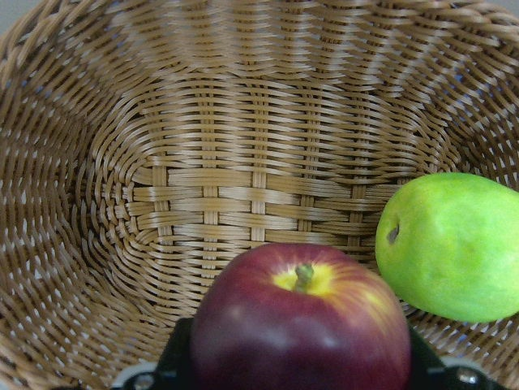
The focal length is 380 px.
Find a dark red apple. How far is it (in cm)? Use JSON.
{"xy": [300, 326], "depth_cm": 12.8}
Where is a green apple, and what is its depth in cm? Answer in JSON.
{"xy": [450, 244], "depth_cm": 17.9}
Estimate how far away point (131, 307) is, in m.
0.24
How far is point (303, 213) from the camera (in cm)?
24.7
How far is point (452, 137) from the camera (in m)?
0.26
